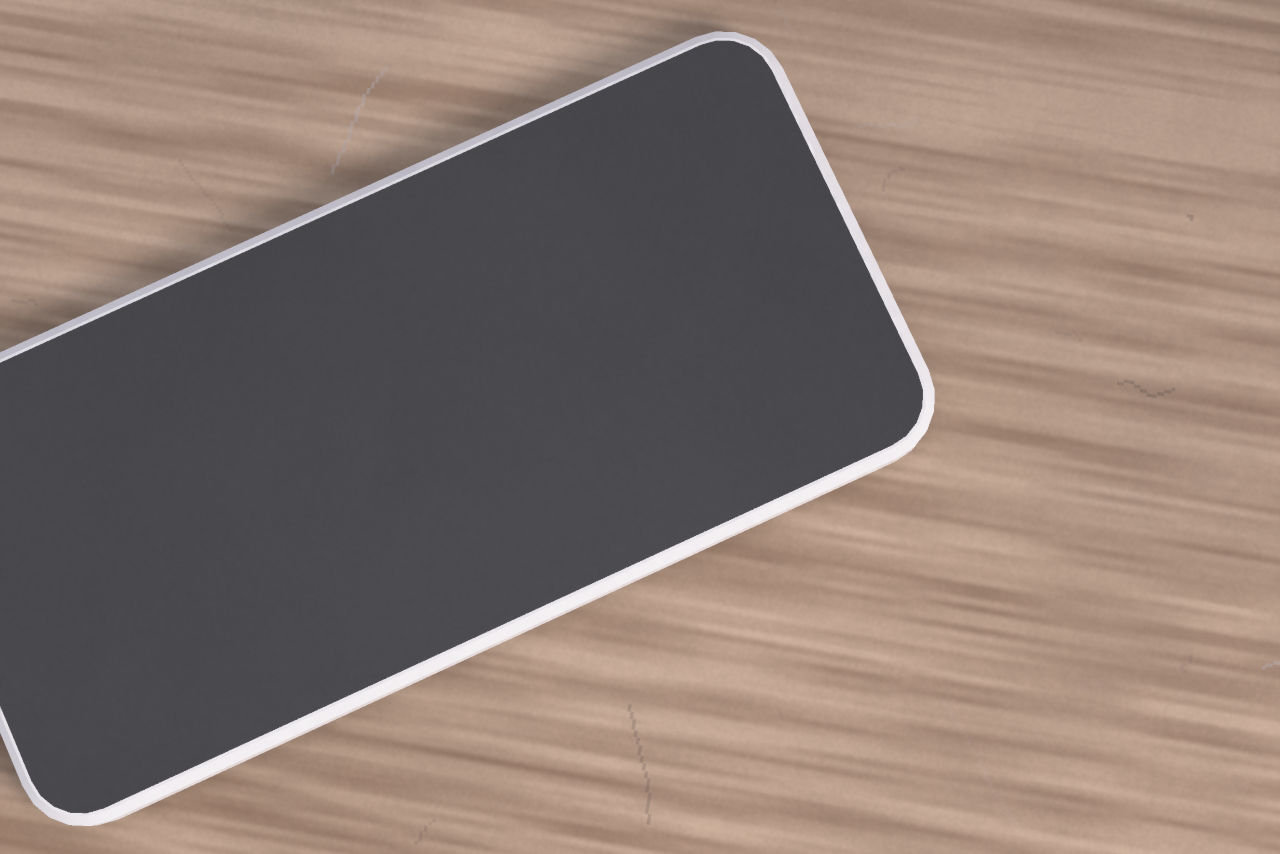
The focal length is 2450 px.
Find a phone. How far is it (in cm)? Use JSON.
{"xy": [431, 423], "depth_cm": 38.8}
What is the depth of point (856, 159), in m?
0.401
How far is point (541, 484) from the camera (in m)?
0.387
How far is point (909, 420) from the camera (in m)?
0.386
